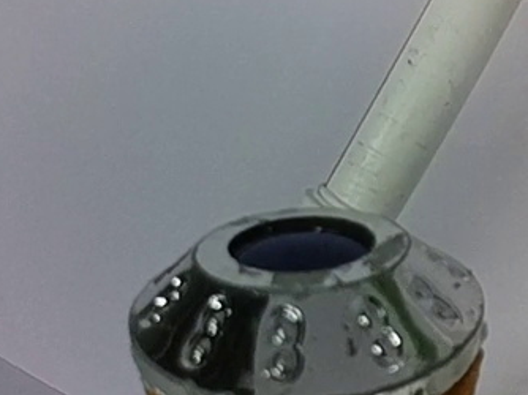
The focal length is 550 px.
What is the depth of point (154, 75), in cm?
49.9
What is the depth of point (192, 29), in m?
0.47
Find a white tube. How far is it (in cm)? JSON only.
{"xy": [475, 2], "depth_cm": 13.8}
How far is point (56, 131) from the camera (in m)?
0.54
